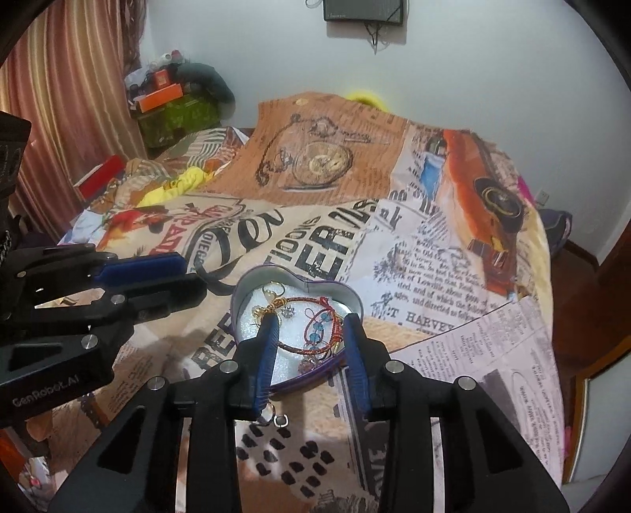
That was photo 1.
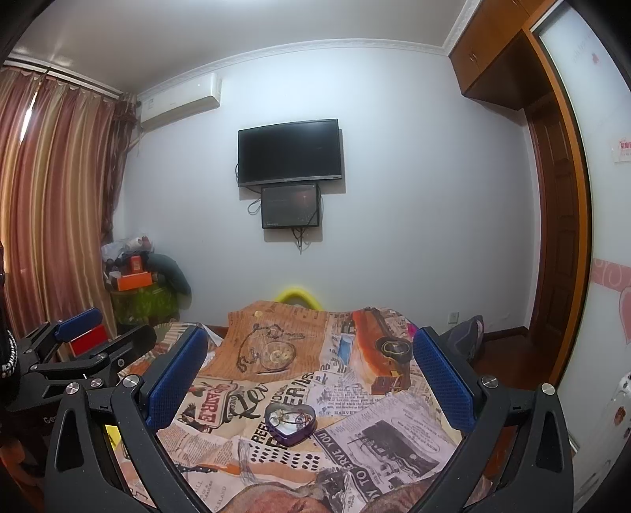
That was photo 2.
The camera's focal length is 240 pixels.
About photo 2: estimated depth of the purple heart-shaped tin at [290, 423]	15 inches
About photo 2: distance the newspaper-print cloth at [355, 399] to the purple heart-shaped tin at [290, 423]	7 inches
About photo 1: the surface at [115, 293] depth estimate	3 inches
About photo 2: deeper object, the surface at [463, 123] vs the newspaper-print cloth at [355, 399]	the surface at [463, 123]
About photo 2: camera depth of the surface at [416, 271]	63 inches
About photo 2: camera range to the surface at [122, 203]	74 inches
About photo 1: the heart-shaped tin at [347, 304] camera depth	7 inches
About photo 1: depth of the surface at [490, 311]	7 inches
